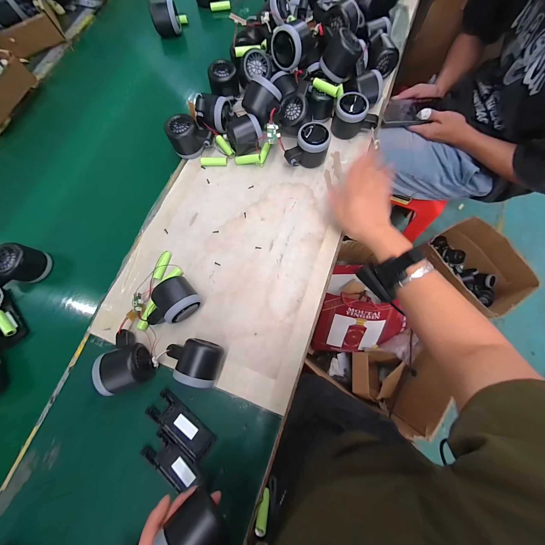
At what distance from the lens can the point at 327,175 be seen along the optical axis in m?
0.44

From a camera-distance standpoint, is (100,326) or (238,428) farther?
(100,326)

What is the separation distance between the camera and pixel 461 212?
50.65 inches

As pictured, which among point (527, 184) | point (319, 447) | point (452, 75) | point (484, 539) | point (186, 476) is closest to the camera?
point (484, 539)

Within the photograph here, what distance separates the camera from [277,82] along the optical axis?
0.44 meters

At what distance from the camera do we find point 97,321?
37.5 centimetres

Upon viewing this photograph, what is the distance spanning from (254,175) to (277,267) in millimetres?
192

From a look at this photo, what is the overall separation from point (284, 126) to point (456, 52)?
0.57 meters

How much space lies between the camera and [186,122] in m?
0.42

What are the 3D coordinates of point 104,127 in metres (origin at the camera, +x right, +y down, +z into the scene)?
(-0.398, -0.344, 0.542)

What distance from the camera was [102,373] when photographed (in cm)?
30.5

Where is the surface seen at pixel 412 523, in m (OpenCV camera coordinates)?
(0.093, 0.166, 0.152)

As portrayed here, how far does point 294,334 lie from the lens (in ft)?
1.18

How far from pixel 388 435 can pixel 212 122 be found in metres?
0.65

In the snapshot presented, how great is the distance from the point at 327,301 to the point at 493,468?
58.6 cm

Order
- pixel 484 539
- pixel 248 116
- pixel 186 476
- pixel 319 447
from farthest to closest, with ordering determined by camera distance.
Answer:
1. pixel 248 116
2. pixel 319 447
3. pixel 186 476
4. pixel 484 539

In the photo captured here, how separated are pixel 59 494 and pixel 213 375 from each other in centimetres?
25.6

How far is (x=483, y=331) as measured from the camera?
266mm

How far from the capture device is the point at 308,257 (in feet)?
1.30

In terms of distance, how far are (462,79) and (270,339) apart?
0.82 meters

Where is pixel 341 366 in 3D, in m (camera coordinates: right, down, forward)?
(0.255, 0.350, 0.853)

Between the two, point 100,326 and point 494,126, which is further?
point 494,126

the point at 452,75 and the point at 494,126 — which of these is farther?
the point at 452,75
